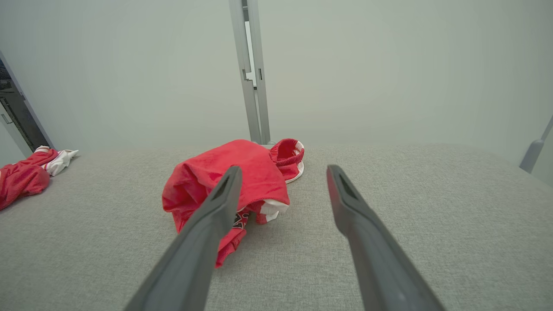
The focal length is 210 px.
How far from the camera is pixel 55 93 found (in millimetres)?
825

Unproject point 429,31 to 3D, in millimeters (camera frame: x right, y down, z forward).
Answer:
(439, -352, 592)

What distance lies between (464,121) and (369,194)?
2.146 ft

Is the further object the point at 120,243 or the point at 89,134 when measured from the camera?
the point at 89,134

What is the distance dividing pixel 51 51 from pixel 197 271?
44.86 inches

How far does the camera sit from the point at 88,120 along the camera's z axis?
2.845ft

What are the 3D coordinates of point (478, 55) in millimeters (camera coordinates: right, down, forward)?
(596, -294, 601)

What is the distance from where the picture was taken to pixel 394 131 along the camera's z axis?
737 mm

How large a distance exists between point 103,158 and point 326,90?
2.140ft

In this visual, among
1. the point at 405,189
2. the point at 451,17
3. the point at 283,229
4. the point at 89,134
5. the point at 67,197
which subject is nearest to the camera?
the point at 283,229

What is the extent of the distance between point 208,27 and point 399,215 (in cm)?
71.4

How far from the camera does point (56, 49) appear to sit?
73.8 cm

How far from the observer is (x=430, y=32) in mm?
593

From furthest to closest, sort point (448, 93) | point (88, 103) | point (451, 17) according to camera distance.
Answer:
point (88, 103), point (448, 93), point (451, 17)

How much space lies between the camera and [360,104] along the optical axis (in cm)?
70.9

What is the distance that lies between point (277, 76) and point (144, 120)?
55.7 centimetres

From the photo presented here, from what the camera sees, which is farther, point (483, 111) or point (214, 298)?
point (483, 111)

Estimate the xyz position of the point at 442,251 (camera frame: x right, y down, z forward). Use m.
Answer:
(0.176, 0.103, 0.220)

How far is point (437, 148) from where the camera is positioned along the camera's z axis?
425 mm

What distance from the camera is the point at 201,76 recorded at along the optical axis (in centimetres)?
73.0

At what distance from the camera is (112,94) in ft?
2.62

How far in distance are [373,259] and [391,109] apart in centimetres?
75.5

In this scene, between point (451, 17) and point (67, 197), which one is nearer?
point (67, 197)
